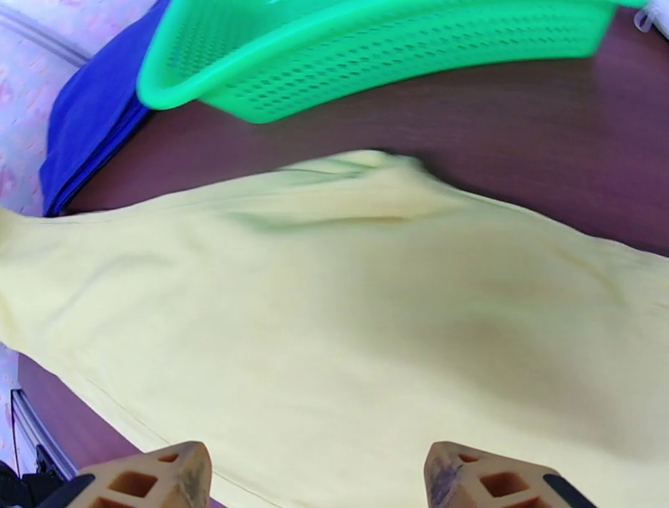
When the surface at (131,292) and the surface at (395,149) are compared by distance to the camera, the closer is the surface at (395,149).
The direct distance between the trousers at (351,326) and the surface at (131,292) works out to 0.21 metres.
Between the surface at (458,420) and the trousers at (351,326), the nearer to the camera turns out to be the surface at (458,420).
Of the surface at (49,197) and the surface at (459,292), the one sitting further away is the surface at (49,197).
